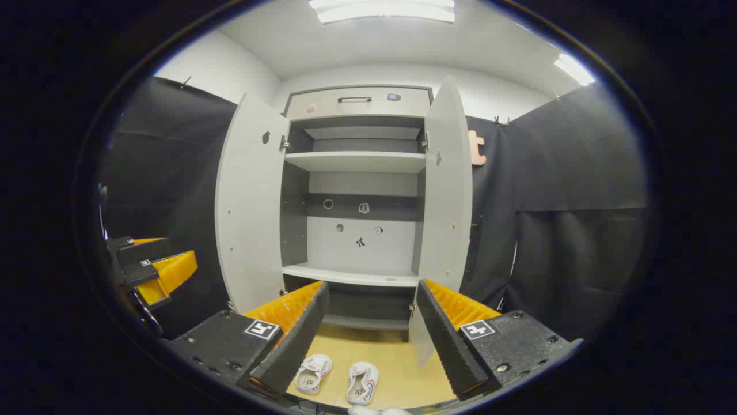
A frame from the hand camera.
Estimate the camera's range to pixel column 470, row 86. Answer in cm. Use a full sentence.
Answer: From the look of it, pixel column 470, row 86 is 102.8 centimeters from the camera.
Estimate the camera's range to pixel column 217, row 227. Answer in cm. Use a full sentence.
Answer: From the look of it, pixel column 217, row 227 is 28.9 centimeters from the camera.
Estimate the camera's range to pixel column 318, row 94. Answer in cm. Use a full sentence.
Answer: From the look of it, pixel column 318, row 94 is 55.2 centimeters from the camera.
